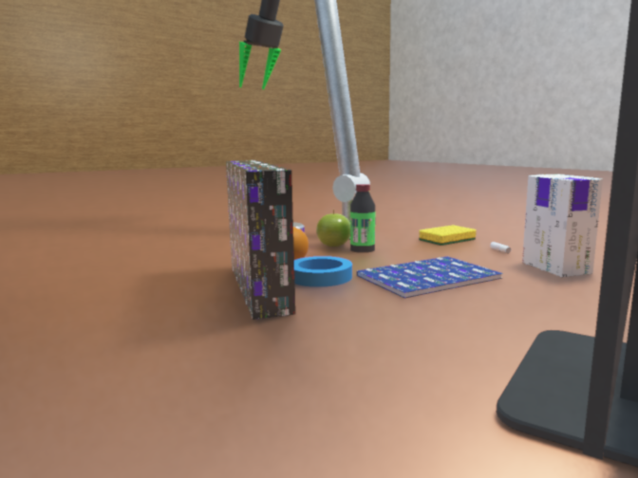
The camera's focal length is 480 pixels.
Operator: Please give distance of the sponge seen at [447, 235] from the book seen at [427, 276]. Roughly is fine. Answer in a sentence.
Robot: distance from the sponge seen at [447, 235] to the book seen at [427, 276] is roughly 12 inches
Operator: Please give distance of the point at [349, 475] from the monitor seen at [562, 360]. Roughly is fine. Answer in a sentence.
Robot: distance from the point at [349, 475] to the monitor seen at [562, 360] is roughly 11 inches
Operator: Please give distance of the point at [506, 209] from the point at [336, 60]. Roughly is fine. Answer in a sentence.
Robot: distance from the point at [506, 209] to the point at [336, 60] is roughly 32 inches
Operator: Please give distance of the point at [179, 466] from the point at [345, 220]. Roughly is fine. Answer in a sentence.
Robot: distance from the point at [179, 466] to the point at [345, 220] is roughly 28 inches
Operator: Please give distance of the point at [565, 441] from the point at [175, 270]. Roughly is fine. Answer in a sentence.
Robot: distance from the point at [565, 441] to the point at [175, 270] is roughly 27 inches
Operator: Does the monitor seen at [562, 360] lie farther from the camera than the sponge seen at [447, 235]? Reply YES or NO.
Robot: NO
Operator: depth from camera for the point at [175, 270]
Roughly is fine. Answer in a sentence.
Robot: From where the picture was taken, the point at [175, 270] is about 35 inches away.
